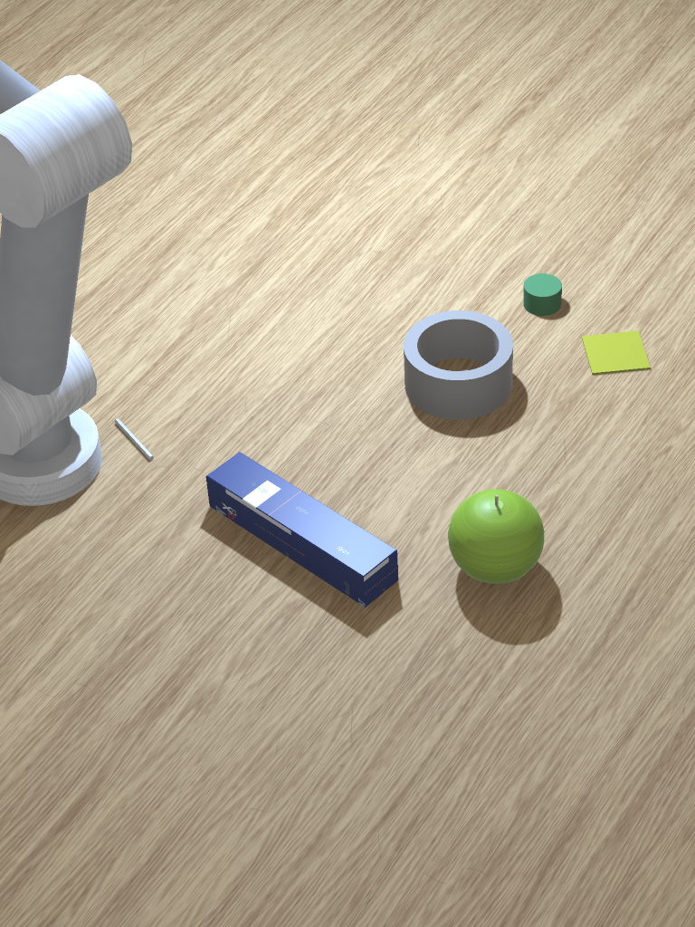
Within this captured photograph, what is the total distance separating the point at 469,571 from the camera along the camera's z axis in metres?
1.732

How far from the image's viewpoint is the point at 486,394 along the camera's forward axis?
6.233 feet

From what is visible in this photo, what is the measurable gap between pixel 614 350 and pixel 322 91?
1.806ft

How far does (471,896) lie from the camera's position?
5.008 feet

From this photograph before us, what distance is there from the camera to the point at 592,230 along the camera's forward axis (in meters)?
2.117

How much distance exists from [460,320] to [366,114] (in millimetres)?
435

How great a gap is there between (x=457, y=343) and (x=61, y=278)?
17.75 inches

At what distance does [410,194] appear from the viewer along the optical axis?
2.177 meters

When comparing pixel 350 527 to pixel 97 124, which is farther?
pixel 350 527

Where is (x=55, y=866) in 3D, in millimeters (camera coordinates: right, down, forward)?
(-220, 304, 1562)

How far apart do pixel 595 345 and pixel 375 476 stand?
0.272 m

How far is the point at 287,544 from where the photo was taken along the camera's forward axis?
5.839 feet

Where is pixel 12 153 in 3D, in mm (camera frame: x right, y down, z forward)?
(-248, -229, 1533)

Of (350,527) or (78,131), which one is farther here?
(350,527)

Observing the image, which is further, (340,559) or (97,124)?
(340,559)

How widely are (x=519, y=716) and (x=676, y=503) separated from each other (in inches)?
11.08

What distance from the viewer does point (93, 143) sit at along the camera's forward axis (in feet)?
5.113

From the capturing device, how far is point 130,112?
2314 millimetres

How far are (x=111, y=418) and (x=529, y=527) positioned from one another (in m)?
0.441

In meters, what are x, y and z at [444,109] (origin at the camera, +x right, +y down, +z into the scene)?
(0.108, -0.392, 2.292)

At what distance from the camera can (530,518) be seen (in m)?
1.722
